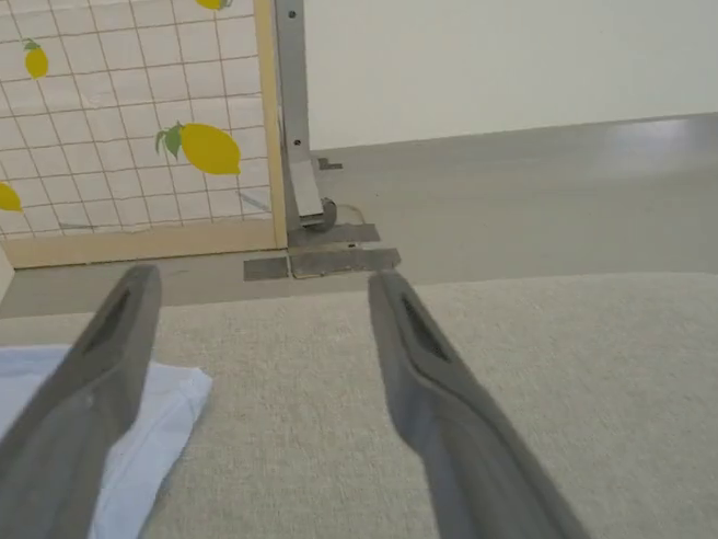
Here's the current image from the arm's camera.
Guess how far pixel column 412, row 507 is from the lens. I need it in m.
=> 0.231 m
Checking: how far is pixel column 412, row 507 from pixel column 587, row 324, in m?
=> 0.153 m
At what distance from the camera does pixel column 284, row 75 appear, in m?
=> 0.867 m
